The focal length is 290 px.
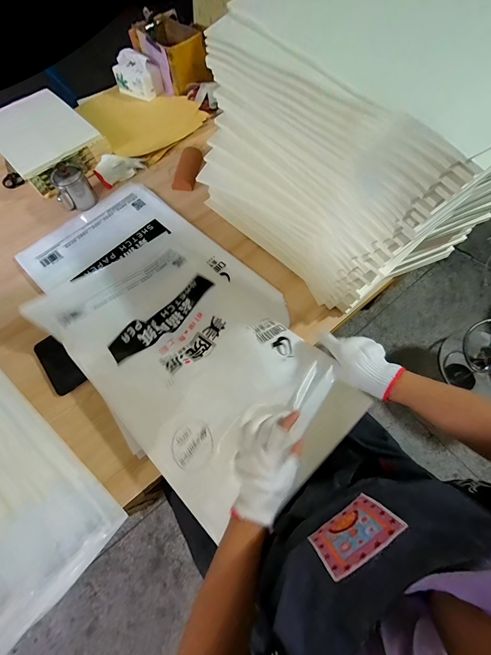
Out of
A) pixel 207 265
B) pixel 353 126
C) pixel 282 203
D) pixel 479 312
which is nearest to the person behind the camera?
pixel 353 126

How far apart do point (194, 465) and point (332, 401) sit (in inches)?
10.65

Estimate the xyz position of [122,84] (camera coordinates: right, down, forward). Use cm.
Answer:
(-43.4, -85.9, 101.8)

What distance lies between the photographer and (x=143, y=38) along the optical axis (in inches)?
37.66

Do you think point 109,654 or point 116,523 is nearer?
point 116,523

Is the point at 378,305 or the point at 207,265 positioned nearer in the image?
the point at 207,265

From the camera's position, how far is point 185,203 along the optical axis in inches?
33.34

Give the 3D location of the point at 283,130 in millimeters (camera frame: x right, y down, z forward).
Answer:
(69, -354, 520)

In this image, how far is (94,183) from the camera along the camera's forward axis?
2.885ft

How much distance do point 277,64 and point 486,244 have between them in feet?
5.902

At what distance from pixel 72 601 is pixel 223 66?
5.688 ft

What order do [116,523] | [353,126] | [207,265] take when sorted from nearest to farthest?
1. [353,126]
2. [116,523]
3. [207,265]

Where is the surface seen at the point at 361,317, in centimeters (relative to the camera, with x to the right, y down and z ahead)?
(61.6, -5.5, 153.3)

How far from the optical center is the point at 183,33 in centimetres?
102.5

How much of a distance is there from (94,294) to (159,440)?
38.1 cm

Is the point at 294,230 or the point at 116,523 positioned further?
the point at 294,230

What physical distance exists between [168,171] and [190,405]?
73.4cm

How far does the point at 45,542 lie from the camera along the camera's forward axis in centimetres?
36.4

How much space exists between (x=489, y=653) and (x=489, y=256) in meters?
2.003

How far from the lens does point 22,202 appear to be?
87.1 cm

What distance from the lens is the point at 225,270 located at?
0.738 m

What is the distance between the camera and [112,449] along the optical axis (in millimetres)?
575

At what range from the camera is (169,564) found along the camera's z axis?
3.786 feet
